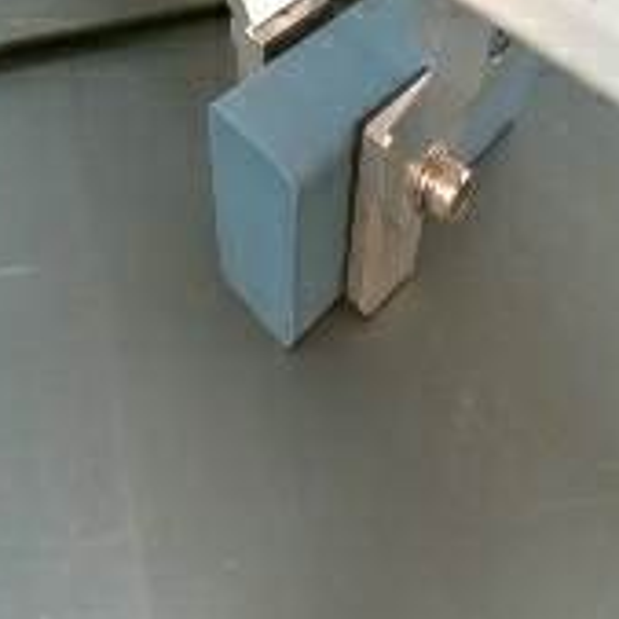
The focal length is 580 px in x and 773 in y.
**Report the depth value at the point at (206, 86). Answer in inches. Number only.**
7.4

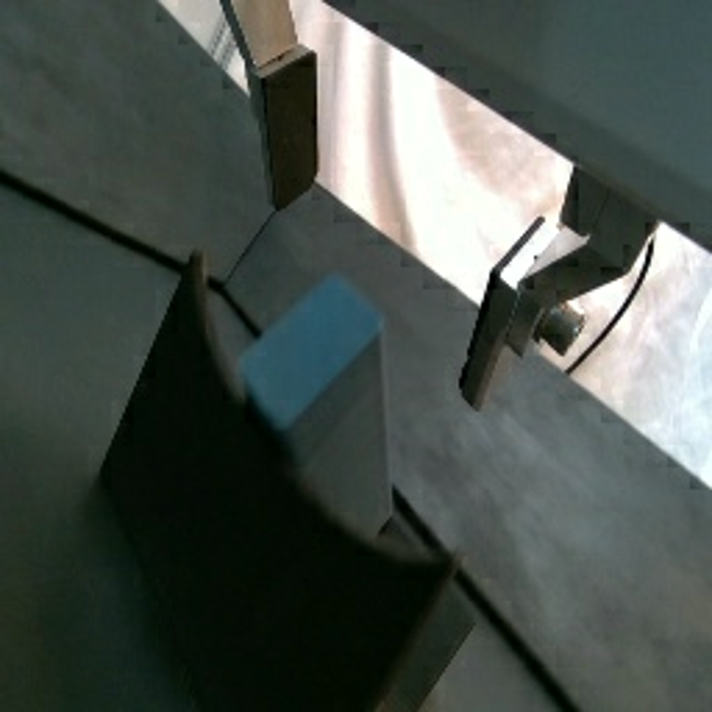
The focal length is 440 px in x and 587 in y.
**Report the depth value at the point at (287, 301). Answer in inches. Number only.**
18.5

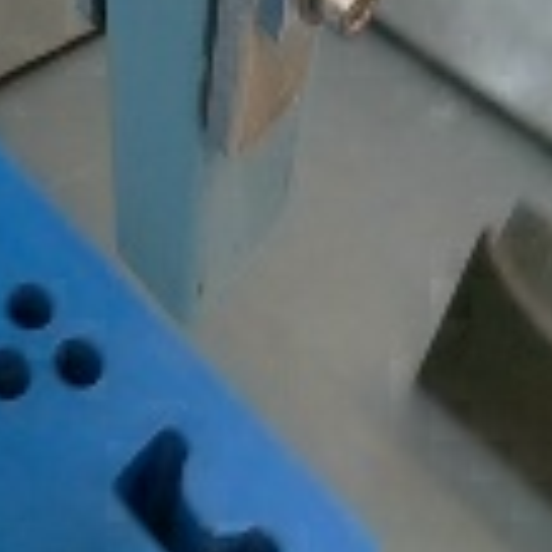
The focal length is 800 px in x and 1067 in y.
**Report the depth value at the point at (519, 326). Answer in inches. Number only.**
14.4

